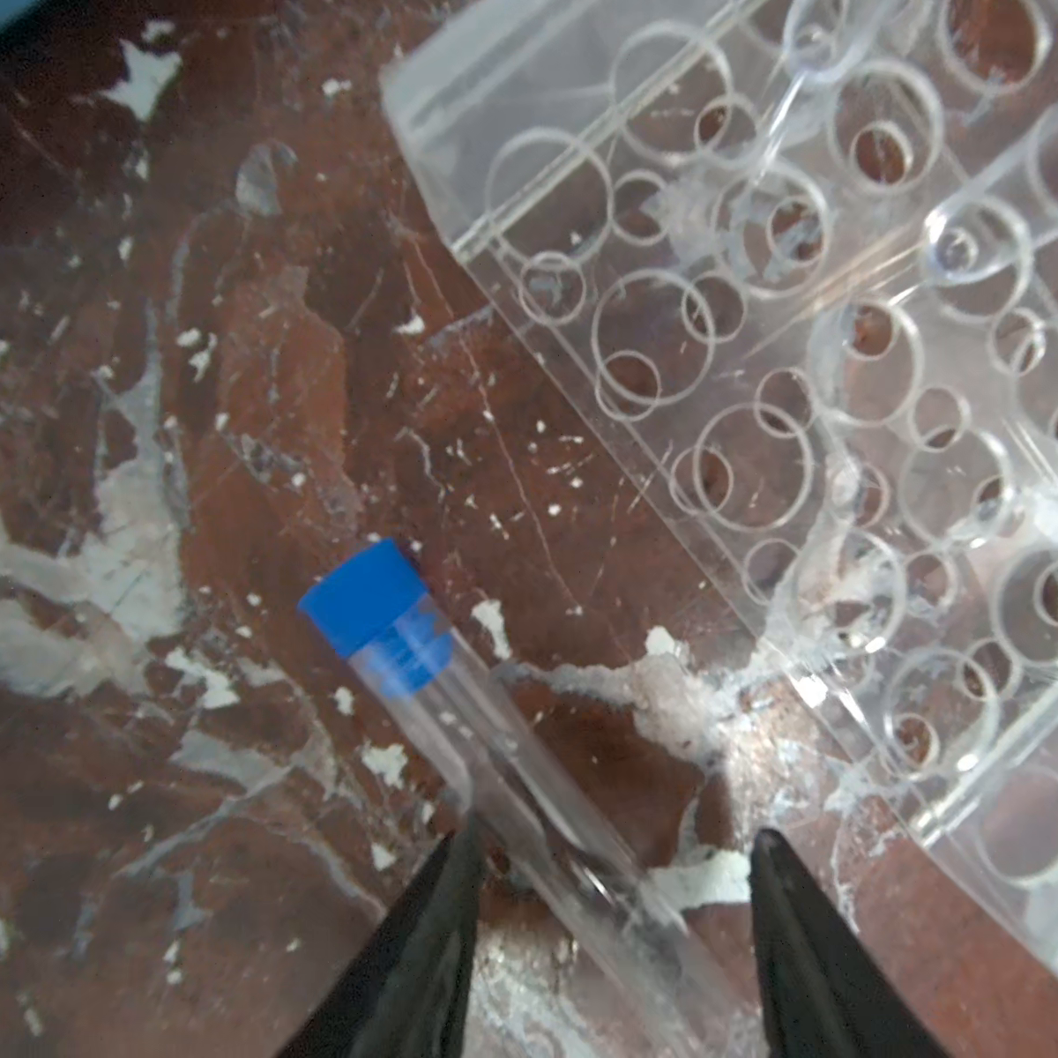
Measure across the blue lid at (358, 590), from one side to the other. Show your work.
Real size ~ 1.2 cm
Edges: (339, 566), (390, 628)
Size in pixels = sqrt((390 - 339)**2 + (628 - 566)**2) = 80 px
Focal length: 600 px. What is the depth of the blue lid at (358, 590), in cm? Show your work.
Distance from the camera = focal length * real size / size in pixels = 600 * 1.2 / 80 = 9.0 cm
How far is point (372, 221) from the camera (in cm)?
9.9
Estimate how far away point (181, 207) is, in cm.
9.6
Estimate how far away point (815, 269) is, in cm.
10.4
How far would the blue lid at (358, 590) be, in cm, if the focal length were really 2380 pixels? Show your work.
Distance from the camera = focal length * real size / size in pixels = 2380 * 1.2 / 80 = 35.7 cm
